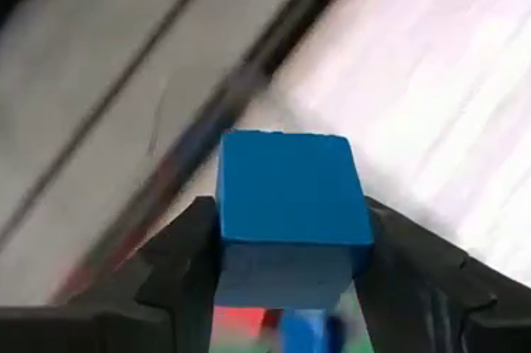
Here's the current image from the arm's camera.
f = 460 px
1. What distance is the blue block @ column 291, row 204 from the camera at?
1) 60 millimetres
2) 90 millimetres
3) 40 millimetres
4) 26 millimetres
2
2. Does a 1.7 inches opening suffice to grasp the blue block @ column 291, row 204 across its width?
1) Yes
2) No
1
